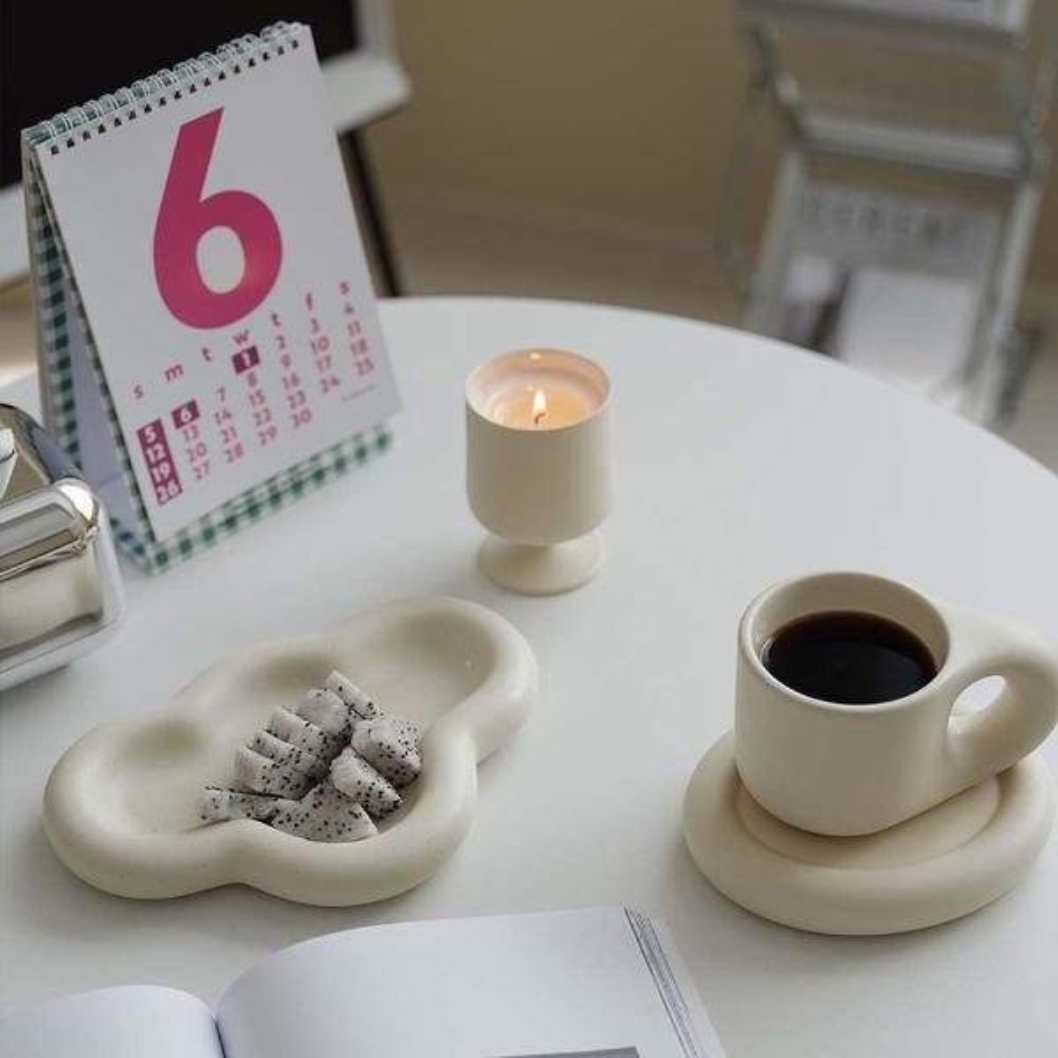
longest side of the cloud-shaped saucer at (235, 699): 194 mm
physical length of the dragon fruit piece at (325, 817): 36 mm
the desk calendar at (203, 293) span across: 137 mm
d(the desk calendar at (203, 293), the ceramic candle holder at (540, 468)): 166 mm
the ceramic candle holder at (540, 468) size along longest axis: 99 mm
